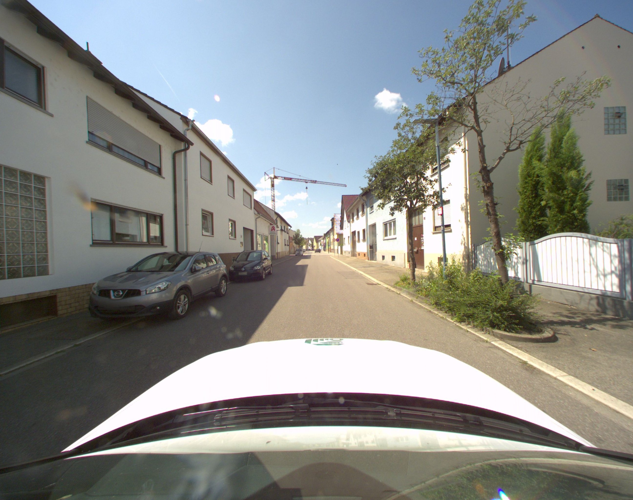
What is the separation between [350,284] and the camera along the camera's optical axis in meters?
9.96

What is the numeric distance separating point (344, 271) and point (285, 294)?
25.0ft

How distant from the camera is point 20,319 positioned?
198 inches

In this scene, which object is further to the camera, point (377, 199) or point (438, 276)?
point (377, 199)

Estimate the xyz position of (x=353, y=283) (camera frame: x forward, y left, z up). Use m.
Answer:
(10.33, -1.41, -1.50)

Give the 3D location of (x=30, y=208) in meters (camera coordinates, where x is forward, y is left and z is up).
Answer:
(5.22, 6.40, 0.87)

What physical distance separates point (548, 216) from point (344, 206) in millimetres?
31651

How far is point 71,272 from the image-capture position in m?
5.92

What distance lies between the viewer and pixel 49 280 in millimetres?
5454

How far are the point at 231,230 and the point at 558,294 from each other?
1730 cm

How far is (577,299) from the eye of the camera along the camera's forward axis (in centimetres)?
511

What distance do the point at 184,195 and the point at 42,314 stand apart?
6541 millimetres

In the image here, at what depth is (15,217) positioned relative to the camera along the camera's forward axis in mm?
4948

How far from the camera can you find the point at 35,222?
5.29 meters

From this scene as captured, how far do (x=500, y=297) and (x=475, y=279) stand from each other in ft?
3.18

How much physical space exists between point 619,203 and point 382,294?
30.8ft

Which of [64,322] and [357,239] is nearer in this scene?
[64,322]

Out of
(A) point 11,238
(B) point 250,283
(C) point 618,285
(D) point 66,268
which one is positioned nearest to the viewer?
(C) point 618,285

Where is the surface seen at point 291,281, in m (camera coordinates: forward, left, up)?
(11.22, 1.41, -1.54)

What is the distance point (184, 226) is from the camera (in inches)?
418

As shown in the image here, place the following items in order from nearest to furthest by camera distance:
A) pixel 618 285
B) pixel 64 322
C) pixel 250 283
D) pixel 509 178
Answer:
pixel 618 285
pixel 64 322
pixel 509 178
pixel 250 283

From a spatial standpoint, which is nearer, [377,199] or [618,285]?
[618,285]

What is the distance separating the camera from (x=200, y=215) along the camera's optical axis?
515 inches
